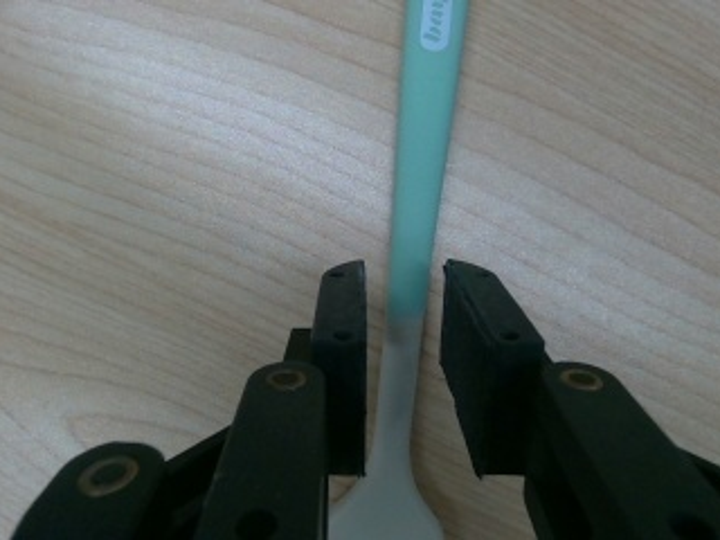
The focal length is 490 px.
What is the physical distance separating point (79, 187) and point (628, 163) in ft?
0.463

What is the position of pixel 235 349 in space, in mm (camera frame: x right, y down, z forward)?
(-32, 20, 126)

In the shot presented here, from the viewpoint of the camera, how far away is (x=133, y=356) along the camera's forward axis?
0.414 ft

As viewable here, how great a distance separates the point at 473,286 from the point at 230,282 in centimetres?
6.6

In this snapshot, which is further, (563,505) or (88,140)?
(88,140)

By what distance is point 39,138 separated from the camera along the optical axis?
0.418 feet

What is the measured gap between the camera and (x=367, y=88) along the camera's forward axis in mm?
125

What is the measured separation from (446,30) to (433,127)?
0.92 inches

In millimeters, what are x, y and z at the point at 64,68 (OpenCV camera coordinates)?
(-77, -53, 128)

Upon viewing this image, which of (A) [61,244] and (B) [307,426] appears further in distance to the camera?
(A) [61,244]

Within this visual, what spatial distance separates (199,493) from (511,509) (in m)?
0.090

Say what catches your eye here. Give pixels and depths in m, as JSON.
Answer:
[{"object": "teal-handled utensil", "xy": [426, 136], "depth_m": 0.120}]

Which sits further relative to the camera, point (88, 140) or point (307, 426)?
point (88, 140)

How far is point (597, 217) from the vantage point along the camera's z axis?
12.3 centimetres

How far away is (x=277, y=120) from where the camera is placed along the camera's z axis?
12.6cm

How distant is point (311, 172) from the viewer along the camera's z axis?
0.412ft

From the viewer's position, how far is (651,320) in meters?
0.122

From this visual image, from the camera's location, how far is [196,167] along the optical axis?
12.6 cm
